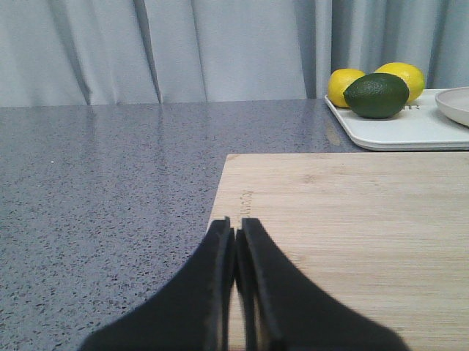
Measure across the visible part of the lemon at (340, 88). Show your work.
Physical size ~ 5.9 cm
Edges: (333, 103), (350, 69)
Size in pixels = sqrt((350 - 333)**2 + (103 - 69)**2) = 38 px
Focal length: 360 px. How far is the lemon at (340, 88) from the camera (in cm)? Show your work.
Depth = focal length * physical size / size in pixels = 360 * 5.9 / 38 = 55.9 cm
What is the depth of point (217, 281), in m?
0.080
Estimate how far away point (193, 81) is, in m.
0.670
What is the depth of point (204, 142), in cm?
47.4
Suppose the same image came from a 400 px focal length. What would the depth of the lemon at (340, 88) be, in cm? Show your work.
Depth = focal length * physical size / size in pixels = 400 * 5.9 / 38 = 62.1 cm
